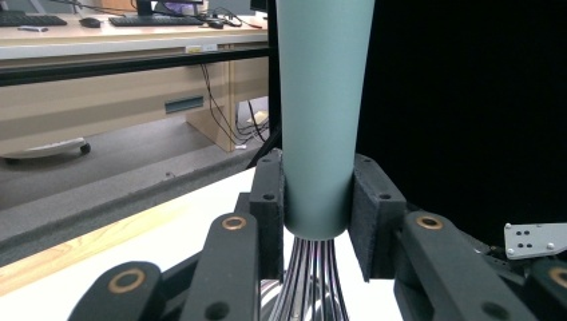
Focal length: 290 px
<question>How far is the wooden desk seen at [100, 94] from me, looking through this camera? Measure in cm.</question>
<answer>126.0 cm or so.</answer>
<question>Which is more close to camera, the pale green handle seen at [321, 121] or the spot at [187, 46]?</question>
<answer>The pale green handle seen at [321, 121] is in front.</answer>
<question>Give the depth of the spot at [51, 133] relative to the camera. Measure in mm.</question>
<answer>Estimated at 1208 mm.</answer>
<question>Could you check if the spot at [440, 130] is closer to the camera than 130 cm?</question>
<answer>Yes</answer>
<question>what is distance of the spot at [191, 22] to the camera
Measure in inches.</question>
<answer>Depth: 60.8 in.</answer>
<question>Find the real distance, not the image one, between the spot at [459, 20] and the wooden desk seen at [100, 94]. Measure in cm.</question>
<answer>Around 135.4 cm, point to point.</answer>
